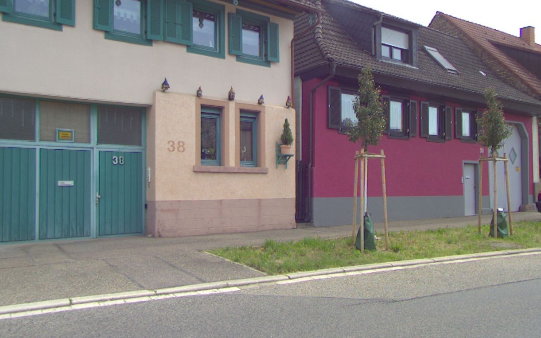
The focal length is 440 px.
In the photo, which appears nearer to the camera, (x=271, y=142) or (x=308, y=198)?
(x=271, y=142)

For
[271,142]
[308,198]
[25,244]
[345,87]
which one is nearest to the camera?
[25,244]

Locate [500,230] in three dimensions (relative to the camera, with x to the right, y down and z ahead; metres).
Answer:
(5.45, 1.41, 10.96)

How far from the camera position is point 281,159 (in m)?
12.0

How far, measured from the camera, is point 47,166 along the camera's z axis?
8759 mm

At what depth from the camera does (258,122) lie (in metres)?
11.6

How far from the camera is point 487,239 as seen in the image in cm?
987

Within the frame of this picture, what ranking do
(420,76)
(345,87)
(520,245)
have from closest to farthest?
(520,245) < (345,87) < (420,76)

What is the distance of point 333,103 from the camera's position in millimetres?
13163

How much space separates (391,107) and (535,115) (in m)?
9.72

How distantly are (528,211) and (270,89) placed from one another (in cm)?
1144

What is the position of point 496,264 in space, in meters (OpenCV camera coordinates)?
(3.64, 1.49, 7.45)

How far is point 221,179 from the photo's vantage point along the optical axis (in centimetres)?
1084

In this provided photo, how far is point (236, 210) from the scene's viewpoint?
36.4 feet

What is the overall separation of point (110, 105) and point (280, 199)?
16.5 ft

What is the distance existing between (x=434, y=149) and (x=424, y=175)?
1073mm

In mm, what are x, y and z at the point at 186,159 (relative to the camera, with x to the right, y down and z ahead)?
(-2008, -219, 10263)

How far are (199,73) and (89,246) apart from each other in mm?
4926

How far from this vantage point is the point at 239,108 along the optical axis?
11.4 m

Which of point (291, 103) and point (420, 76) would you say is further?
point (420, 76)

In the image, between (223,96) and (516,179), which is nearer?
(223,96)

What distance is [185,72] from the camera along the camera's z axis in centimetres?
1049

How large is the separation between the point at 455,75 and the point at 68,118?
571 inches
